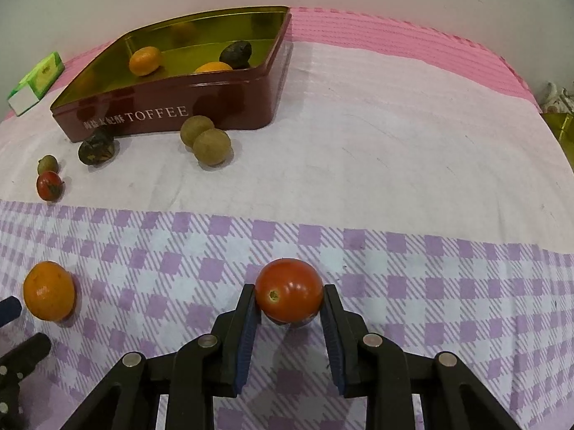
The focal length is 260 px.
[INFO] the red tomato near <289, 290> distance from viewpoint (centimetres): 10.1
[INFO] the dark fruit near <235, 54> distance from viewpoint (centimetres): 20.6
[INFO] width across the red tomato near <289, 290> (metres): 0.029
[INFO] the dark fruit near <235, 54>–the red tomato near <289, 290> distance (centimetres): 22.7
